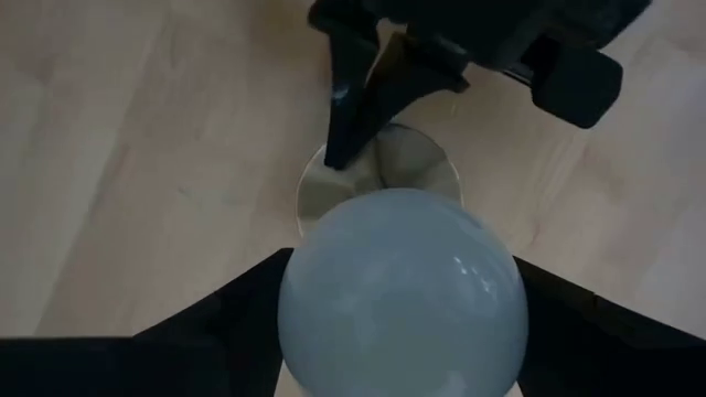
how far forward along the tool axis is the round metal base disc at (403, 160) relative to the finger tips
No need to be exact. 5in
Would you say the round metal base disc is left or right of the gripper? right
